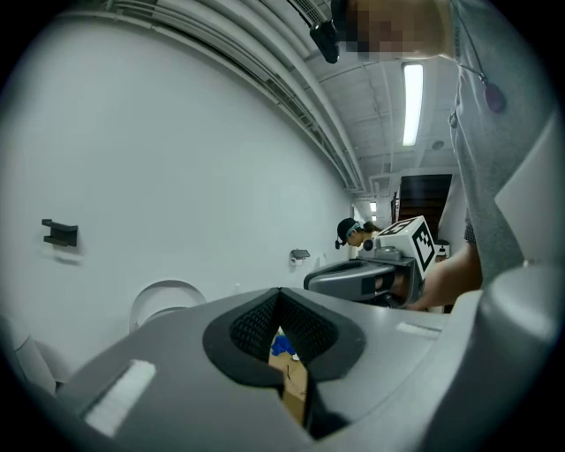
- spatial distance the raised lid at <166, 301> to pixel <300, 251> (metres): 1.27
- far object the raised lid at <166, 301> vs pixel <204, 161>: pixel <204, 161>
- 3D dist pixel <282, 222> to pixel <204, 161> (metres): 0.83
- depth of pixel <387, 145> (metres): 1.70
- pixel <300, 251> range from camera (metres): 1.44
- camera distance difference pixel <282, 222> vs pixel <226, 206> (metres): 0.43
